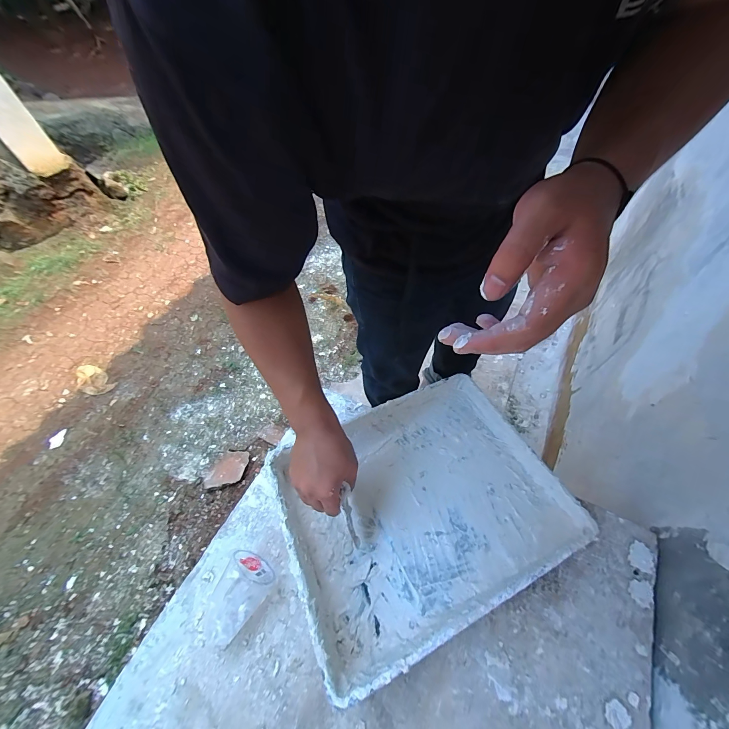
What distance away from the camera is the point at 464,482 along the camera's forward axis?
1.494 feet

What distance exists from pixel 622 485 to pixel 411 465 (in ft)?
1.218

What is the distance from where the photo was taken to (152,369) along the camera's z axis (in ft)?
4.688

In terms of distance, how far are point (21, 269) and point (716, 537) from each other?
9.610 ft

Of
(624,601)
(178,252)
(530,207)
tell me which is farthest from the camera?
(178,252)

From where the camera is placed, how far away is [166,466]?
117.5 centimetres

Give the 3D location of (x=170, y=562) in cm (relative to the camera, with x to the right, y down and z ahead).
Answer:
(-63.5, 64.7, 101.9)

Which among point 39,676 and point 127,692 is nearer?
point 127,692

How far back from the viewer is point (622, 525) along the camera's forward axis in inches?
16.32

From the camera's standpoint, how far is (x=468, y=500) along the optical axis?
17.30 inches

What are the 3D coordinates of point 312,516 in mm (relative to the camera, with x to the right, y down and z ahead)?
(-76, 225, 461)

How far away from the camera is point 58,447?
1.253 metres

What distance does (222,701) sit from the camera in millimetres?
367

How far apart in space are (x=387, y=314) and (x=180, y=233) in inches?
82.58

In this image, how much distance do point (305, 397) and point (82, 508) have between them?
4.322 ft

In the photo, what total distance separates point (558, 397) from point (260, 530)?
3.316 ft

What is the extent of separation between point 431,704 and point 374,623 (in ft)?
0.304

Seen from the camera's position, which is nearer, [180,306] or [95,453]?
[95,453]

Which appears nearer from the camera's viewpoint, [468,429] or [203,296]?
[468,429]

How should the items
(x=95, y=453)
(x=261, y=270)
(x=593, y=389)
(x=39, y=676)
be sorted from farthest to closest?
1. (x=95, y=453)
2. (x=39, y=676)
3. (x=593, y=389)
4. (x=261, y=270)

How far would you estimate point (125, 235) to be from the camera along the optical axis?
206.7 centimetres

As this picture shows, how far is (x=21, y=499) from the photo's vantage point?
115.7cm

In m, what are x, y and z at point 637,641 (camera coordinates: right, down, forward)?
(0.310, 0.314, 0.354)
